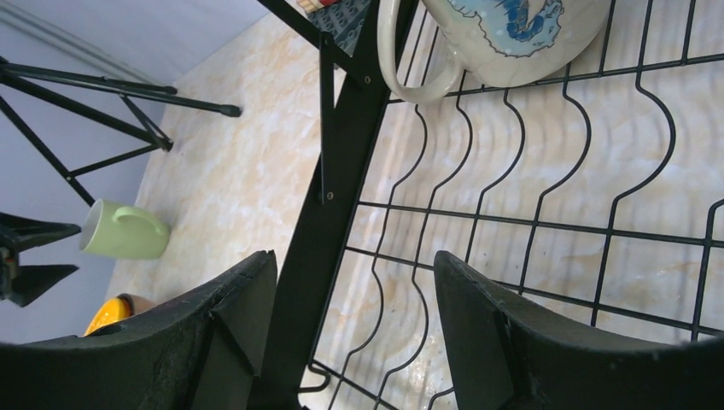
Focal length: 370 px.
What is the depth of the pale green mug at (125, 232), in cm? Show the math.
Real span ≈ 8.1 cm
Opposite edges: (120, 258), (131, 206)
Apparent span = sqrt((131 - 120)^2 + (258 - 206)^2) = 53 px
Depth = focal length * real span / apparent span = 370 * 8.1 / 53 = 56.5 cm
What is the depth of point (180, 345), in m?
0.07
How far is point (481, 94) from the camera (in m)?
0.28
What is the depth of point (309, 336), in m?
0.28
